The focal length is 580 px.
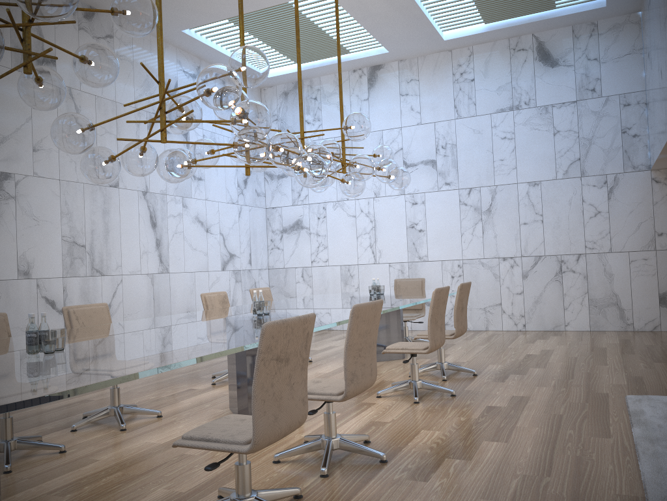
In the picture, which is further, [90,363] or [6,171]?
[6,171]

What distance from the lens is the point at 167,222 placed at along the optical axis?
920cm

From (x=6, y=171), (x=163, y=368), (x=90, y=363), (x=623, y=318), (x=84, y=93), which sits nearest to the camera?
(x=163, y=368)

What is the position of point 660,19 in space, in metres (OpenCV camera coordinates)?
(3.80, -2.68, 6.71)

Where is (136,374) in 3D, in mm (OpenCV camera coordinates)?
(-782, 492, 2292)

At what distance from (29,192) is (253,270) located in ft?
16.4

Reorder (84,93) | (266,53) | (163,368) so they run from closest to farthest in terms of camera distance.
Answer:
(163,368) < (84,93) < (266,53)

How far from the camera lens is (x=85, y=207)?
25.4 ft

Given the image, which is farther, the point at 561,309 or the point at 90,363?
the point at 561,309

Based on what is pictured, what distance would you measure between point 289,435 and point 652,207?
7370mm

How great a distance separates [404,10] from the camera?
864 centimetres

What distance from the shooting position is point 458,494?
3027mm

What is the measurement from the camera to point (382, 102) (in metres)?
10.9

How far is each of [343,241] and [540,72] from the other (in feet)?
15.0

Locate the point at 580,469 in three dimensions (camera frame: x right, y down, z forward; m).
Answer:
(1.41, 1.25, 3.31)

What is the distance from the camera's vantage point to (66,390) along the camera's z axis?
2.01 metres

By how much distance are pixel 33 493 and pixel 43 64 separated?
18.9 ft

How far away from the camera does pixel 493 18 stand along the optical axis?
931 centimetres

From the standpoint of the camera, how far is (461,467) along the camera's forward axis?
11.2 ft

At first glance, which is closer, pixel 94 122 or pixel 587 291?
pixel 94 122

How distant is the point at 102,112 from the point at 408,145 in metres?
5.28

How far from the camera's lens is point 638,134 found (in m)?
9.06

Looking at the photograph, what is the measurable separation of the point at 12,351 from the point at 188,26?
6.92 metres
